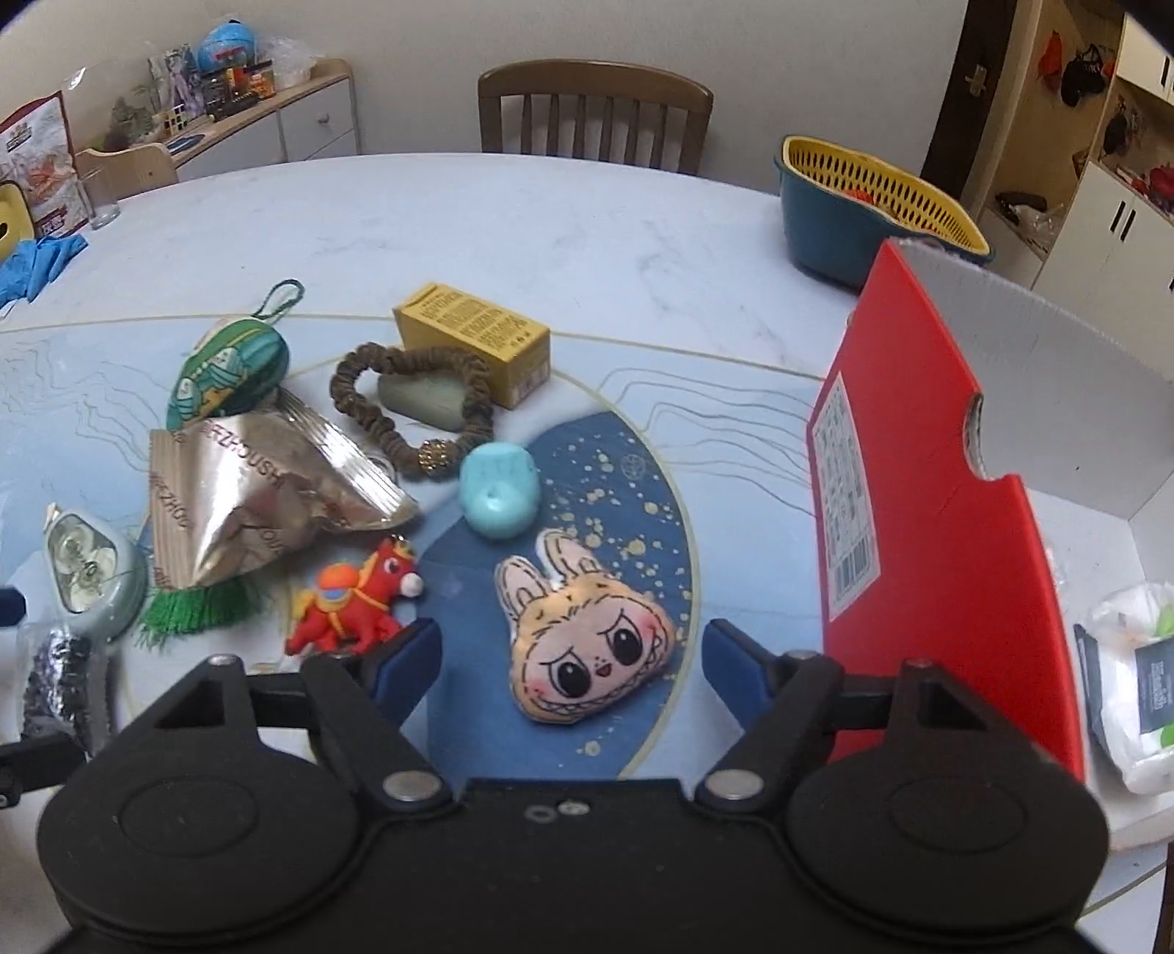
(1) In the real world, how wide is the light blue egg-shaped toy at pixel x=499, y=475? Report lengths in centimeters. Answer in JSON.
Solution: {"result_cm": 3.0}
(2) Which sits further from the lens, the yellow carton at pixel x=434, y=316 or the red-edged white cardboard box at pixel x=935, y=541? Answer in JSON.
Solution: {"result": "yellow carton"}
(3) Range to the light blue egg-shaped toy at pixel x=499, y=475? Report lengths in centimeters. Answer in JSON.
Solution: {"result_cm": 20.0}
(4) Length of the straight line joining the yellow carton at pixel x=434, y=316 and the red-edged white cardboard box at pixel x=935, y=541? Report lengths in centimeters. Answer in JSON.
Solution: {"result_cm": 22.4}
